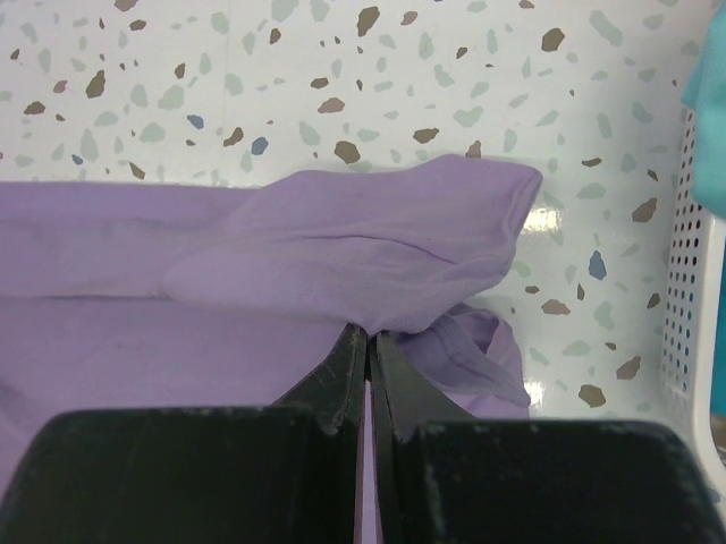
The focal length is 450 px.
camera range to pixel (454, 275)	24 centimeters
pixel (652, 142) z distance from camera	33 centimeters
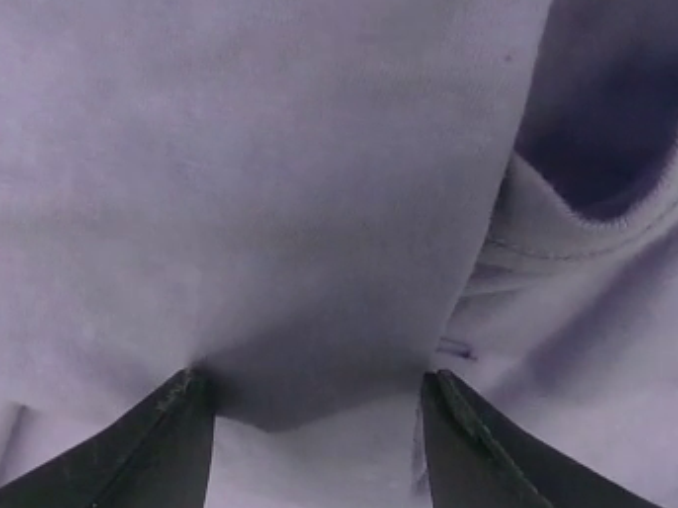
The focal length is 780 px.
camera range to pixel (491, 147)	12 centimeters
pixel (550, 271) z distance from camera	14 centimeters
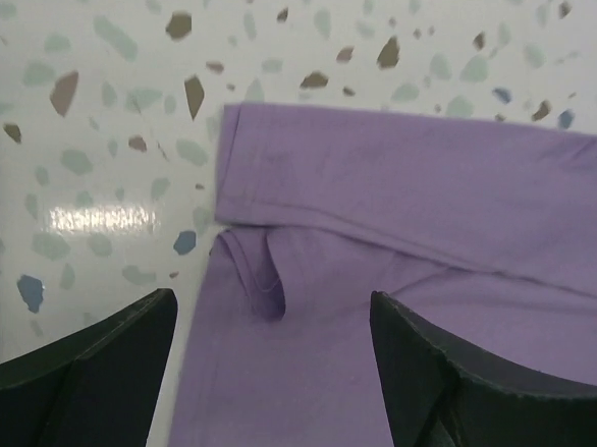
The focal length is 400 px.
camera range to pixel (101, 417)	9 centimeters
pixel (136, 312) z distance from camera	12 centimeters
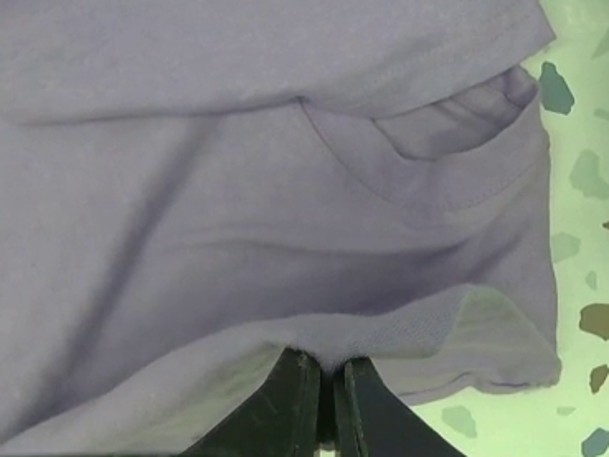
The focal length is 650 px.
camera range to pixel (495, 436)	28 centimeters
pixel (357, 274) z distance from camera	26 centimeters
